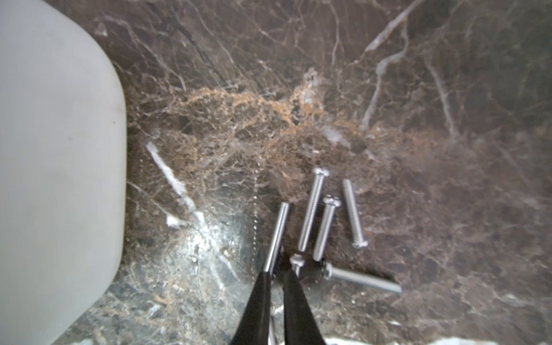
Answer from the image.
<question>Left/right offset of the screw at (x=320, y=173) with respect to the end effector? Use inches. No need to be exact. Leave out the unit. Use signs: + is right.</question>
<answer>1</answer>
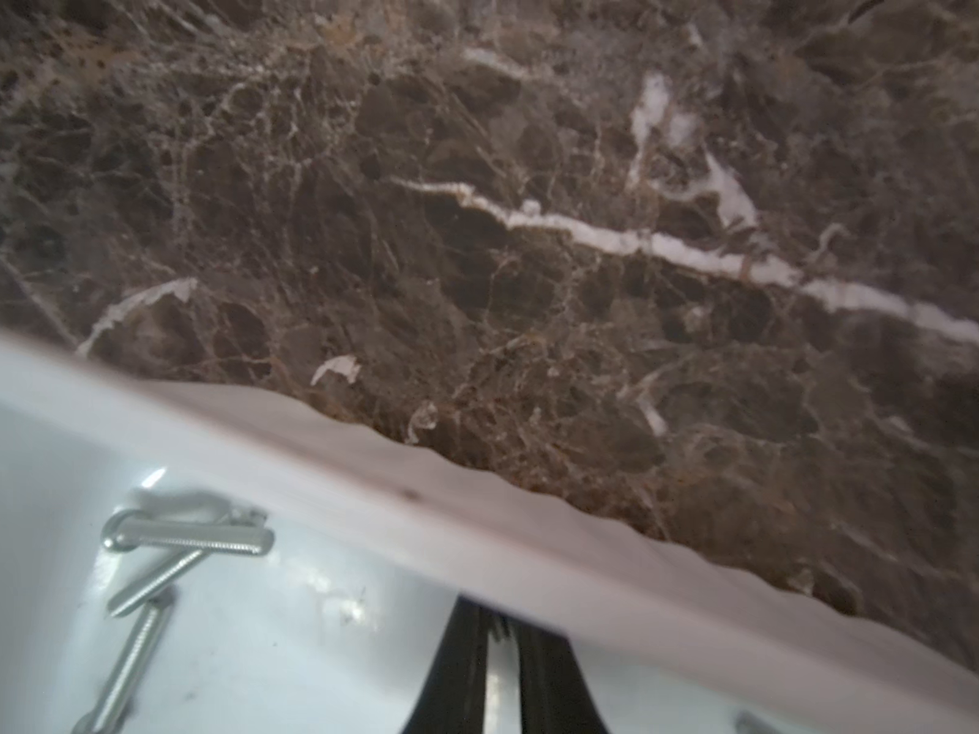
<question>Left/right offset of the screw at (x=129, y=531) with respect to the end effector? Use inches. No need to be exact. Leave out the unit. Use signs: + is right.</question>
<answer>-3</answer>
